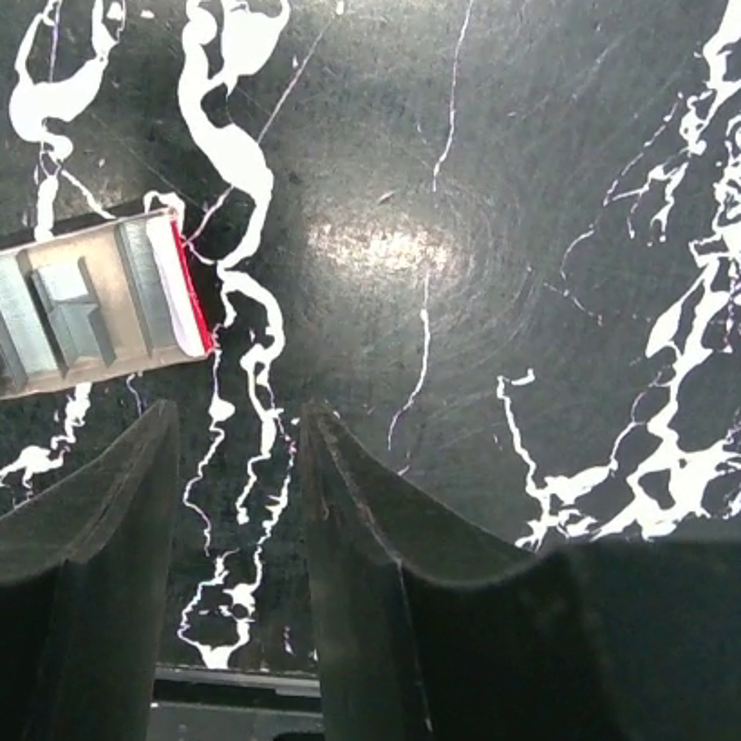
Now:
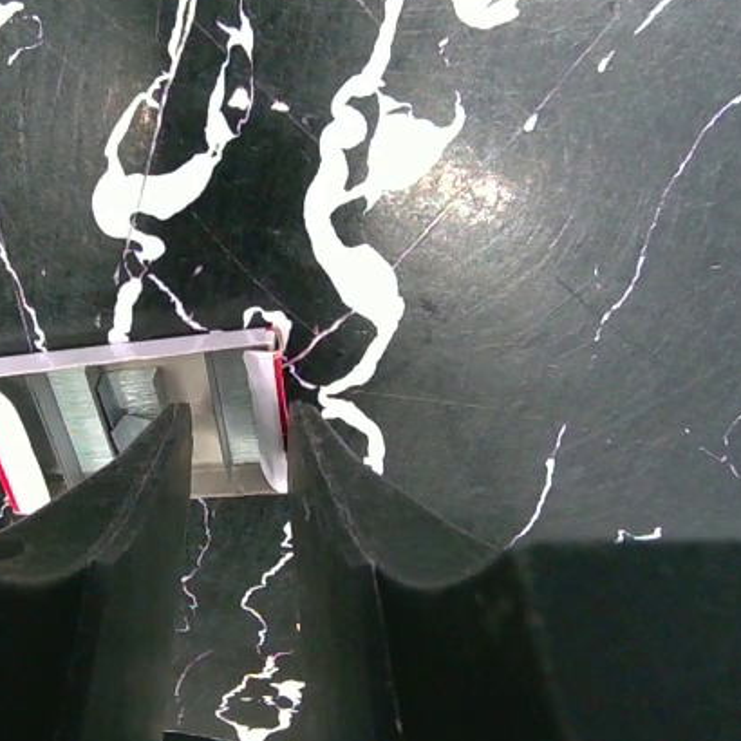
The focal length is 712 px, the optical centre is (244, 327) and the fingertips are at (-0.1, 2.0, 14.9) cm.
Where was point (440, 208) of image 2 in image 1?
[285, 87]
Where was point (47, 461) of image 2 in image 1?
out of view
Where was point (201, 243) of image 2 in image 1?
[101, 138]
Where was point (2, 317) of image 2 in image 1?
out of view
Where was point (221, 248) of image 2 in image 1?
[118, 141]
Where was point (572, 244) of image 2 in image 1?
[394, 107]
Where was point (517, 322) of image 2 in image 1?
[367, 181]
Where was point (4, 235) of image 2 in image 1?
out of view
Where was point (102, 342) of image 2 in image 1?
[30, 240]
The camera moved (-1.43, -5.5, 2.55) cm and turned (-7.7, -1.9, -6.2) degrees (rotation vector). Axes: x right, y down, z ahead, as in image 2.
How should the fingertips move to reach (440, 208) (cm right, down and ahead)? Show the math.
Match in image 1: (285, 87)
Lens distortion: small
With the camera's turn undone = (285, 87) rotated by (7.7, 1.9, 6.2) degrees = (344, -18)
Disparity in y = -18 - 208 = -226 px
Pixels from centre = -18 - 327 = -345 px
Depth = (focal length * move down - pixels from centre * move ahead) / disparity = (712 * (-5.5) - (-345) * 2.55) / (-226) = (-3916 - (-879.75)) / (-226) = -3036.25 / (-226) = 13.4 cm
Right of the camera = (x - centre x) * depth / focal length = (440 - 244) * 13.4 / 712 = 3.7 cm
Down from the camera = (y - centre y) * depth / focal length = (208 - 327) * 13.4 / 712 = -2.2 cm
Offset = (right, down, depth) - fingertips = (3.7, -2.2, 13.4) - (-0.1, 2.0, 14.9) = (3.8, -4.2, -1.5) cm
Between the fingers? no
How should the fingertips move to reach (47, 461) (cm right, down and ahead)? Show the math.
Match in image 1: out of view, so can't triangulate
Depth by eye ~ 16.1 cm
Right of the camera = (x - centre x) * depth / focal length = (47 - 244) * 16.1 / 712 = -4.5 cm
Down from the camera = (y - centre y) * depth / focal length = (461 - 327) * 16.1 / 712 = 3.0 cm
Offset = (right, down, depth) - fingertips = (-4.5, 3.0, 16.1) - (-0.1, 2.0, 14.9) = (-4.4, 1.0, 1.2) cm
Between the fingers? maybe
